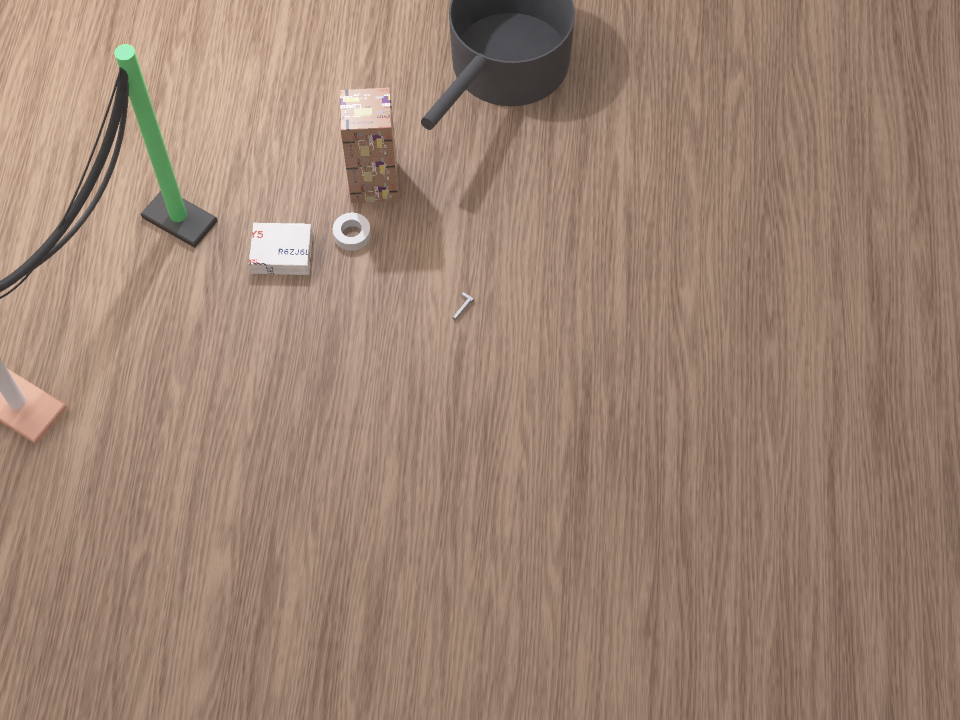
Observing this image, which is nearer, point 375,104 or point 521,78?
point 375,104

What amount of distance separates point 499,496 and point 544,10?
2.817ft

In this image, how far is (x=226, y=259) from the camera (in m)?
2.332

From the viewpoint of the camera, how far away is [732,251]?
2335 mm

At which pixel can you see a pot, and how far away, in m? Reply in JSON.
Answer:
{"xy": [506, 41], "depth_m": 2.521}

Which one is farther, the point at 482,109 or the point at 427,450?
the point at 482,109

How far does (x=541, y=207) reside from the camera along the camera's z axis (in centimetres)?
237.3

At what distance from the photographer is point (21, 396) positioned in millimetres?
2185

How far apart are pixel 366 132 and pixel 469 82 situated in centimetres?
21.6

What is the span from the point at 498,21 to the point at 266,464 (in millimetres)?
872

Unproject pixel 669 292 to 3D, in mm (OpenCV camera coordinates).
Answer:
(287, -102, 2301)

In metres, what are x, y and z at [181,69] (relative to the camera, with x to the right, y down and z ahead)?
(-0.491, -0.478, 2.502)

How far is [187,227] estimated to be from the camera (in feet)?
7.682

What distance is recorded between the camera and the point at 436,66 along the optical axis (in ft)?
8.209

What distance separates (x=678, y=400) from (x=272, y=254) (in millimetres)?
648

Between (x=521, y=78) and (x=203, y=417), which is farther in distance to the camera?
(x=521, y=78)

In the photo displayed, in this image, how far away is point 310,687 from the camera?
2.023m

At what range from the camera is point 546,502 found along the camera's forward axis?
7.034 feet
